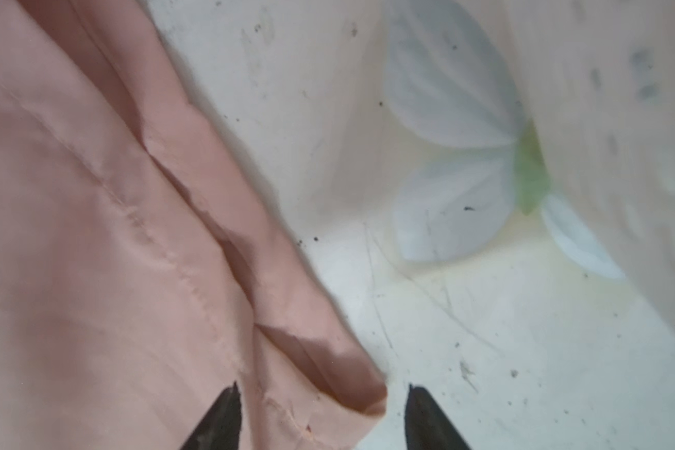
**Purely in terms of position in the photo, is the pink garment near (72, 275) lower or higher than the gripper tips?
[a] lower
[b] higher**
[b]

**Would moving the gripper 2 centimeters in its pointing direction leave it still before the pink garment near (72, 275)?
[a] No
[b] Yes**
[b]

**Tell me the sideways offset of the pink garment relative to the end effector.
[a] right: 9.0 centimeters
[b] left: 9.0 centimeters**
[b]

